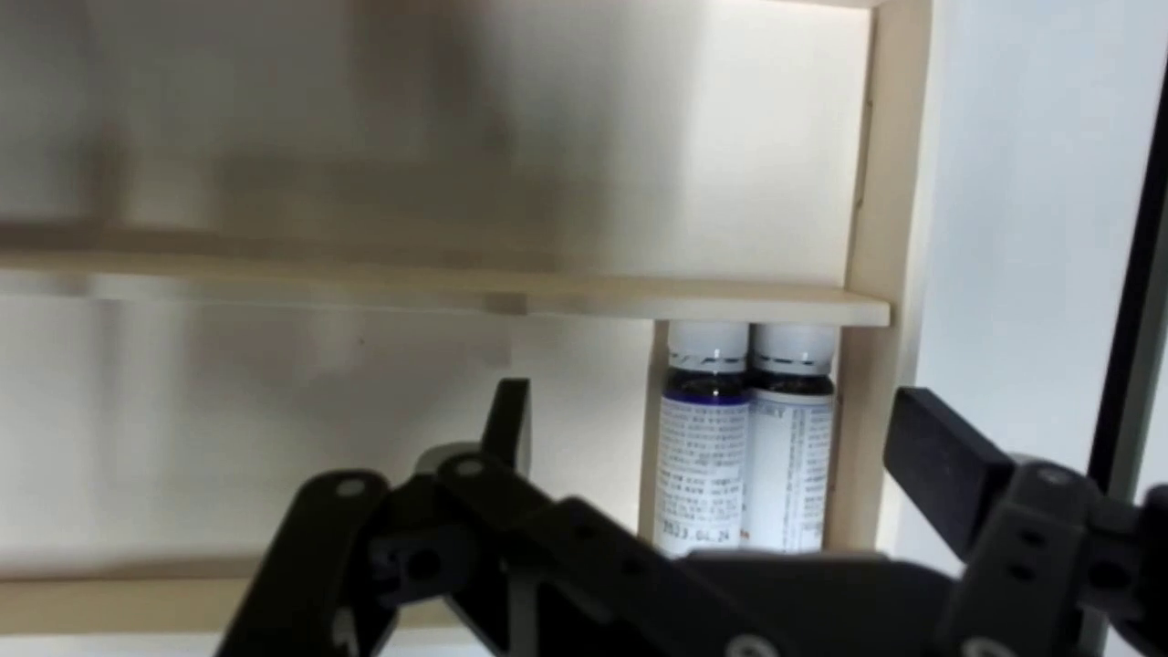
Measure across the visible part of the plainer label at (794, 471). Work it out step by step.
Physical size ≈ 2.1 cm
Opposite edges: (751, 469), (827, 474)
Size in the image = √((827 - 751)² + (474 - 469)²) = 76 px
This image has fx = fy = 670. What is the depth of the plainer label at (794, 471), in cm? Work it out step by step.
Depth = focal length × physical size / size in the image = 670 × 2.1 / 76 = 18.5 cm
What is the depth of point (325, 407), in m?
0.18
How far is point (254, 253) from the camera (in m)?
0.18
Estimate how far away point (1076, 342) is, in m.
0.21
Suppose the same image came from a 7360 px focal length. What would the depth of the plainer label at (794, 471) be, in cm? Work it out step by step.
Depth = focal length × physical size / size in the image = 7360 × 2.1 / 76 = 203.4 cm
